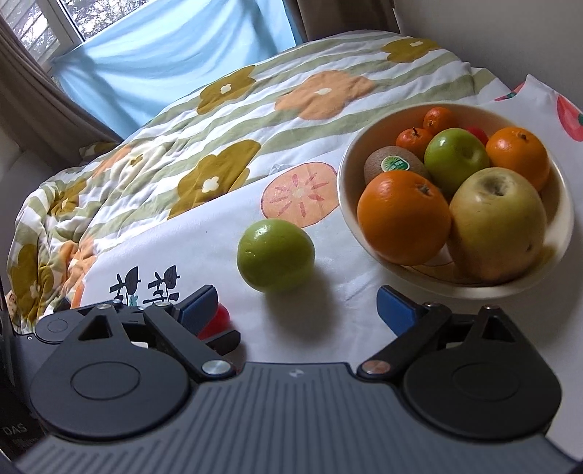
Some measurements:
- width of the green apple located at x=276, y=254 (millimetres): 54
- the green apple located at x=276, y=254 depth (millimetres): 179
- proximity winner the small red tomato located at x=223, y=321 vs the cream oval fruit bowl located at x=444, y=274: cream oval fruit bowl
